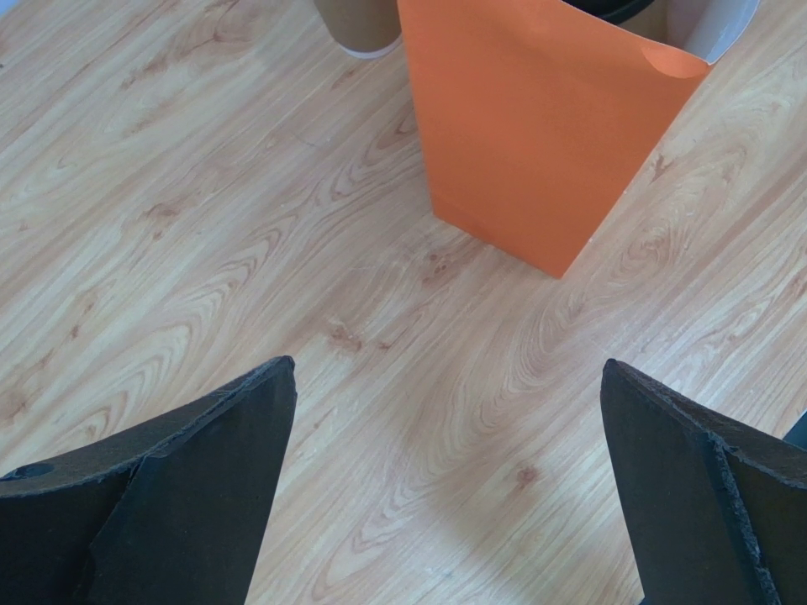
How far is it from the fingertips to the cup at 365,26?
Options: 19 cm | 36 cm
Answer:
36 cm
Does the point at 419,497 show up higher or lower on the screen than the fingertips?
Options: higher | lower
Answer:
lower
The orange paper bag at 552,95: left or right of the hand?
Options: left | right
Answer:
right
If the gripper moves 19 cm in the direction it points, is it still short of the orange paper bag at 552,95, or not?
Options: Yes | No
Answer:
No
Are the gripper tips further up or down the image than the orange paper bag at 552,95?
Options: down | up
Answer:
down
